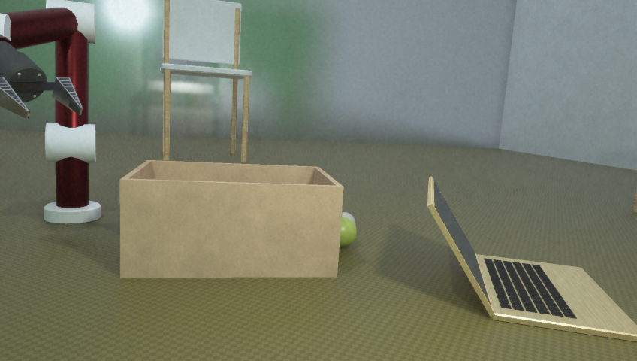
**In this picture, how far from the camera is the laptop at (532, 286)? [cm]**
Somewhere near 85.5 centimetres.

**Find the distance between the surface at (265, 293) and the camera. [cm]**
That's 78.1 centimetres.

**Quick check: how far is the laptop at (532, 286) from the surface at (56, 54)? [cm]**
Just about 114.8 centimetres.

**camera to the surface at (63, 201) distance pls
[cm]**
Roughly 111.7 centimetres.

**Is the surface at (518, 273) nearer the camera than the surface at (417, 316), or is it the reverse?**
The surface at (417, 316) is nearer.

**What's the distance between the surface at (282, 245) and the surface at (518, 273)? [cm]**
That's roughly 46.7 centimetres.

